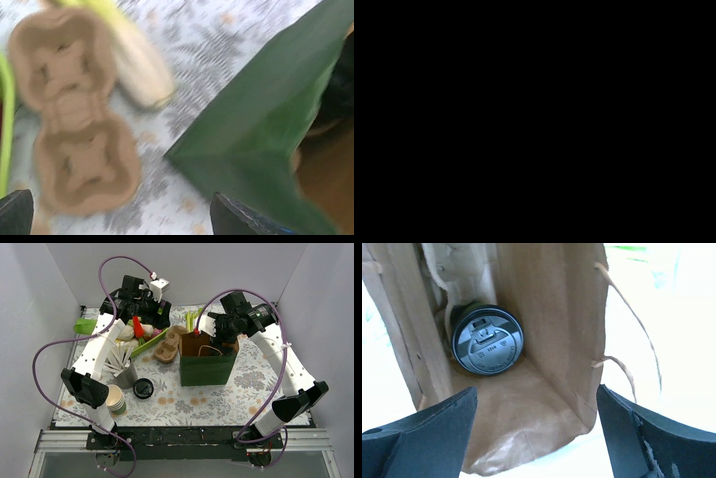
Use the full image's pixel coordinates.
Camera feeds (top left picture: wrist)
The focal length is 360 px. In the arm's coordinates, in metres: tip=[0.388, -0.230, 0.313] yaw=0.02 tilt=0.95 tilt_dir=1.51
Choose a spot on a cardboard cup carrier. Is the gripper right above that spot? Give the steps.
Cardboard cup carrier: at (78, 112)
Where the gripper would land: (96, 187)
Gap right in the picture ~ -0.019 m
Gap up in the picture ~ 0.078 m
Picture right, in the arm's axes = (cos(yaw), sin(yaw)) = (cos(0.02), sin(0.02)) = (1.000, 0.020)
Picture up, in the arm's axes = (-sin(yaw), cos(yaw)) = (-0.020, 1.000)
Move = gap right * picture right + gap up * picture up = -0.019 * (1.000, 0.020) + 0.078 * (-0.020, 1.000) = (-0.021, 0.078) m
Goal = tip + move = (0.388, -0.230) + (-0.021, 0.078) = (0.367, -0.152) m
Length of the move = sqrt((-0.021)**2 + 0.078**2) = 0.081 m
Lined up (within 0.02 m)? 0.081 >= 0.02, so no
